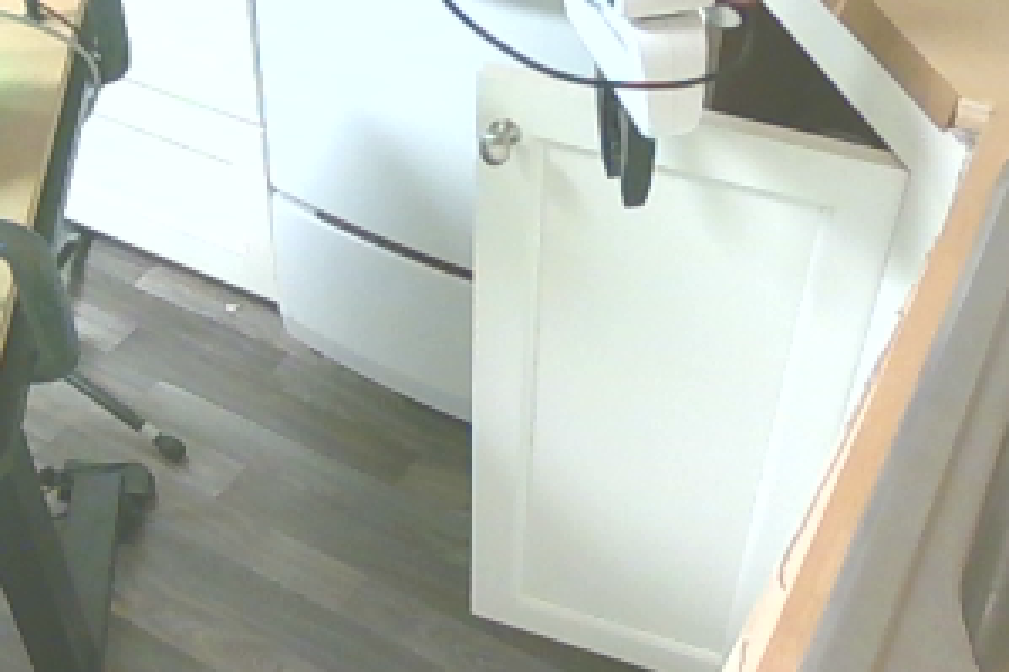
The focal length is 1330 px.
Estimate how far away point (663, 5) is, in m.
0.80
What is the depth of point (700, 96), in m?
0.82
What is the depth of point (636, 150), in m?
0.91
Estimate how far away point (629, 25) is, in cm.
80.8
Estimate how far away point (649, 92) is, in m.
0.82
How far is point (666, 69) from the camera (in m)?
0.81
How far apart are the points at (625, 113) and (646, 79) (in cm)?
8.8
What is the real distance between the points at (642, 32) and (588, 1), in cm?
12.8
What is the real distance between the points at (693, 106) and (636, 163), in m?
0.10
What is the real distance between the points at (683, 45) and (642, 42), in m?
0.03
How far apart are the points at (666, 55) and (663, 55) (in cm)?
0.2
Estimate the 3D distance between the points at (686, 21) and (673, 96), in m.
0.05
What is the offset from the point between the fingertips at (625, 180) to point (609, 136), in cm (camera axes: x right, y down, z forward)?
-1.2, -3.2, -0.1
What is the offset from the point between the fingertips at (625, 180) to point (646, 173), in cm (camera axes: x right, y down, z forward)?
1.1, -0.4, -3.7
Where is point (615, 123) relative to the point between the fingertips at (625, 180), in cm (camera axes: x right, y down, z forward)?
-0.8, -4.1, -0.5
